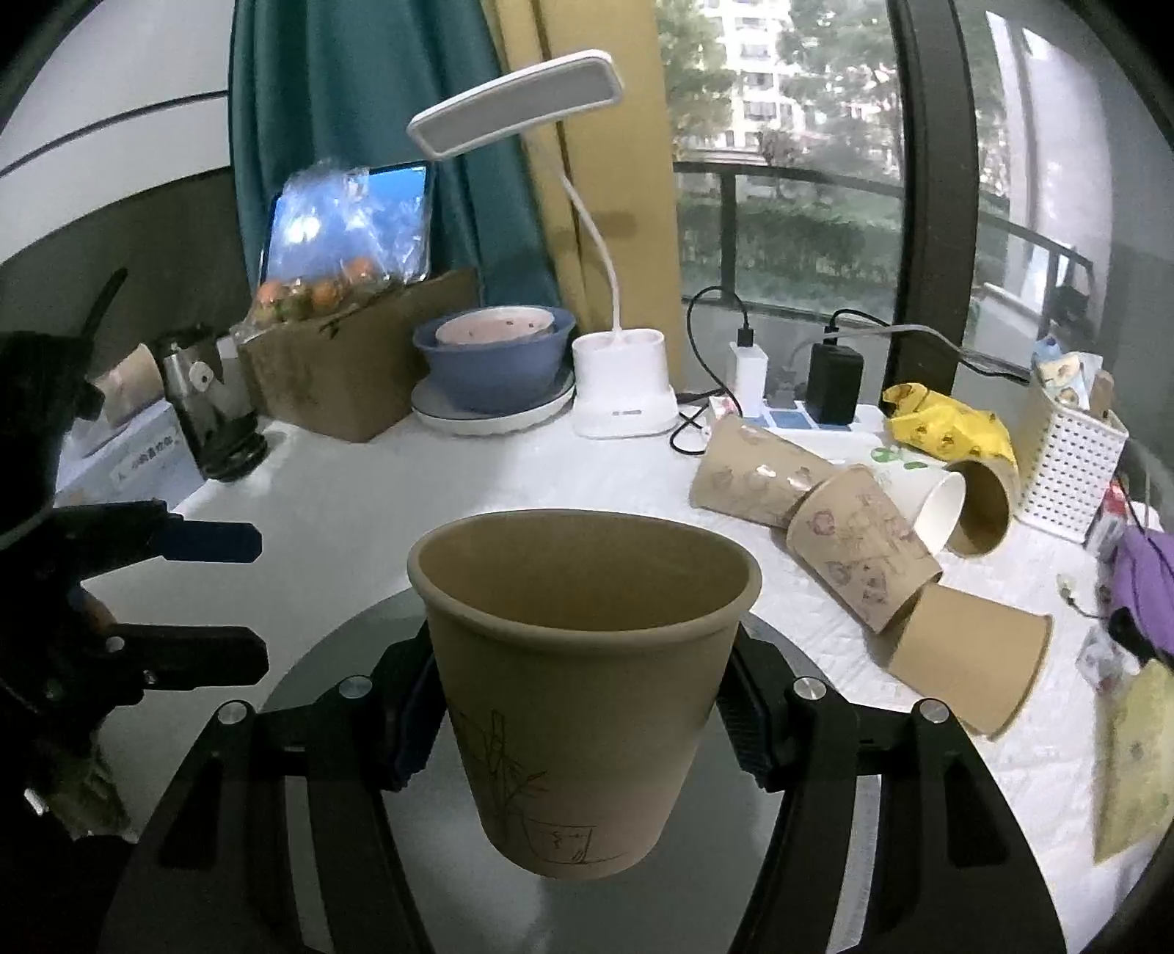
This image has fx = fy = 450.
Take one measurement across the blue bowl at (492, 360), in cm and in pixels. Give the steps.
Actual size: about 12.7 cm
Edge pixels: (429, 366), (561, 359)
Size in pixels = sqrt((561 - 429)^2 + (366 - 359)^2) = 132 px
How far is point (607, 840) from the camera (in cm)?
7.7
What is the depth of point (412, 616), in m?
0.24
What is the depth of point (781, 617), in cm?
23.1
